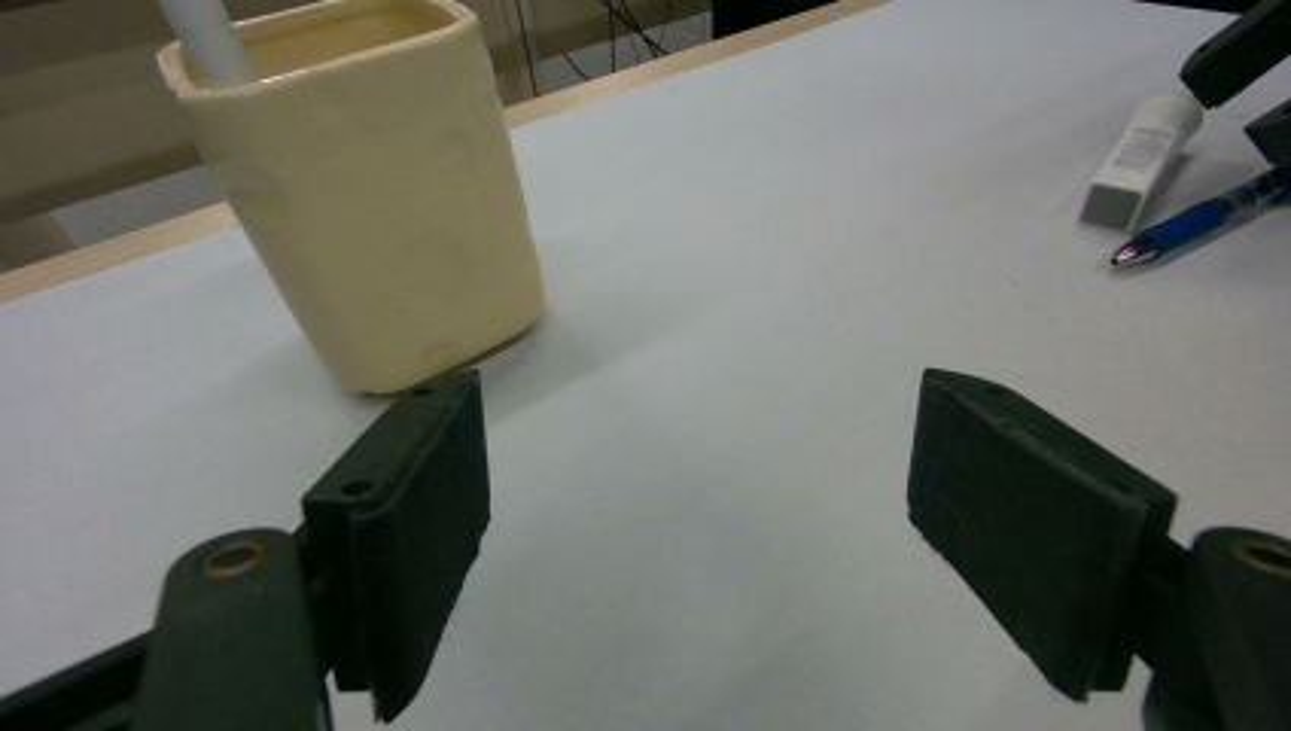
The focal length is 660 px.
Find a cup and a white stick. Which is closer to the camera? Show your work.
Cup: at (366, 199), depth ≈ 18.6 cm
White stick: at (205, 41), depth ≈ 15.6 cm
Depths: 15.6 < 18.6
Closer: white stick
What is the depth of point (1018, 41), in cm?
44.5
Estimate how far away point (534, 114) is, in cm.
49.2
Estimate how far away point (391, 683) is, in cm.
7.1
